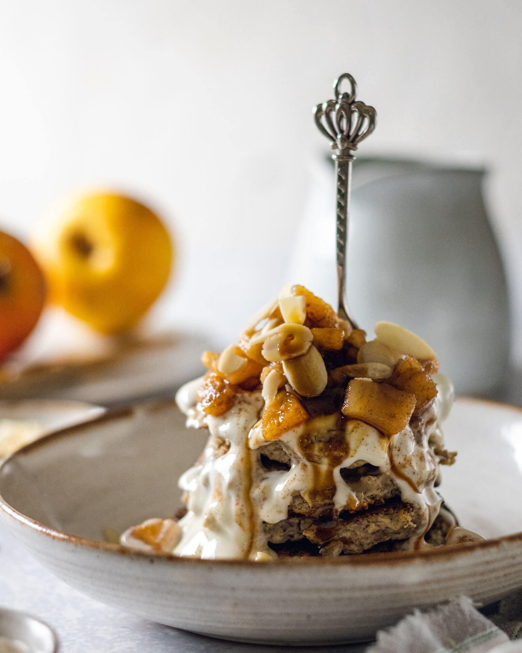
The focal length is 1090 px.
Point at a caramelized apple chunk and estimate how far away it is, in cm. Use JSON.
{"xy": [378, 405], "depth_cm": 32.2}
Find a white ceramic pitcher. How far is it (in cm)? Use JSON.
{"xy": [417, 263], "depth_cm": 50.6}
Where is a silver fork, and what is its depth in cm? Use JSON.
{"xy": [345, 143], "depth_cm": 35.2}
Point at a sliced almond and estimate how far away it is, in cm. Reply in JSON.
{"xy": [403, 340], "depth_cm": 34.5}
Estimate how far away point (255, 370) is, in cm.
34.2
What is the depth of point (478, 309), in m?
0.51
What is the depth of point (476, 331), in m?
0.51
